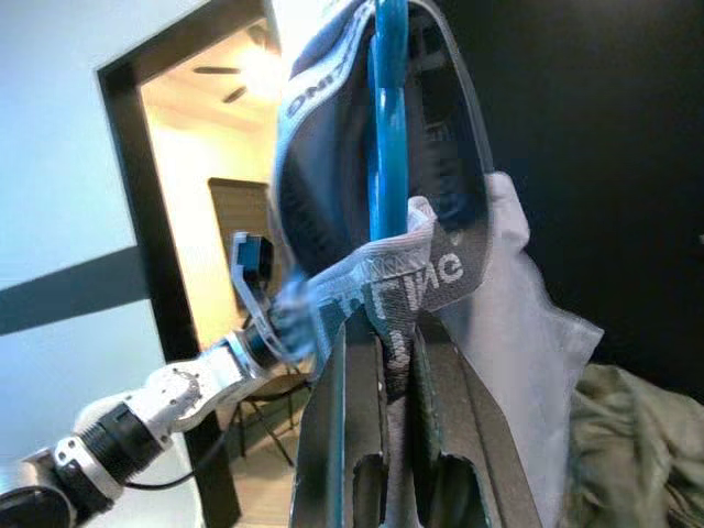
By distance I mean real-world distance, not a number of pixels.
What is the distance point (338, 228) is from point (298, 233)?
0.048ft

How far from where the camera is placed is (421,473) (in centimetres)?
7.2

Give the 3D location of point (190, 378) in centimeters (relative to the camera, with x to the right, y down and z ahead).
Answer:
(-14.1, 10.8, 38.5)

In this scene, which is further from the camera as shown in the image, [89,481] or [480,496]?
[89,481]

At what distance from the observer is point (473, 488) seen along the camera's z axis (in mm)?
63

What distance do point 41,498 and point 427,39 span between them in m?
0.404

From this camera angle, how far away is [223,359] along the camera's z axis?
1.287ft

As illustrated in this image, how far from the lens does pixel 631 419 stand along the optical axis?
959 mm

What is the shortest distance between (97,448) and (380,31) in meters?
0.384

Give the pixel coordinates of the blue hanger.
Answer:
(387,122)

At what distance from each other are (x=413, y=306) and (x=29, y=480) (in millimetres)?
383

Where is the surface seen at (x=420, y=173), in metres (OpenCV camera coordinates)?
(0.020, -0.024, 0.127)

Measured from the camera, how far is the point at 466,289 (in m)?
0.113

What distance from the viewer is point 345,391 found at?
72mm

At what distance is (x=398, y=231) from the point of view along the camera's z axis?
0.307ft

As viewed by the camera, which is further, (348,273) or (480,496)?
(348,273)

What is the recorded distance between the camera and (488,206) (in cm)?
12.5

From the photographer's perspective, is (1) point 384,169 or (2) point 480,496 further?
(1) point 384,169
